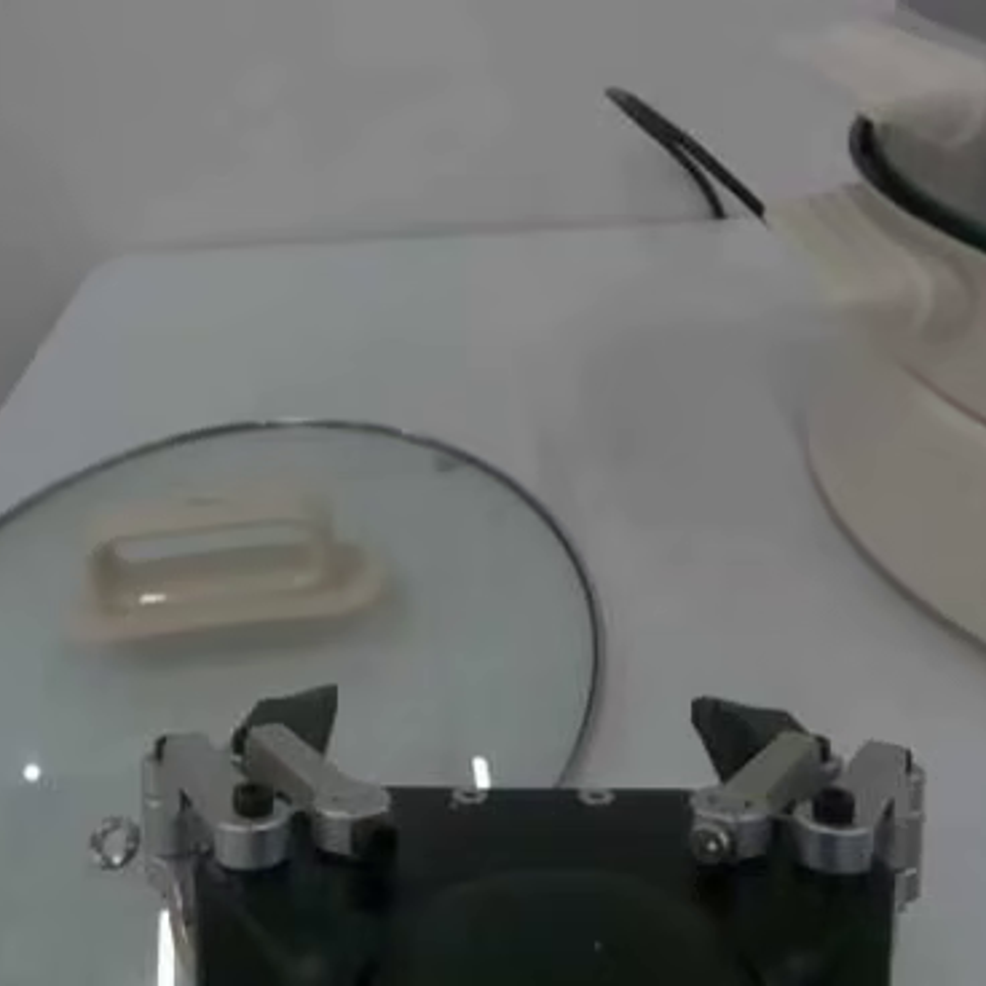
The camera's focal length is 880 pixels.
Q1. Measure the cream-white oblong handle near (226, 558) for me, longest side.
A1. Around 9.2 centimeters

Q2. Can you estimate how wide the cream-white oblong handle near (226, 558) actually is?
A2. Around 4.7 centimeters

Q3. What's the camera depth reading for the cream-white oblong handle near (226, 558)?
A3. Around 31.8 centimeters

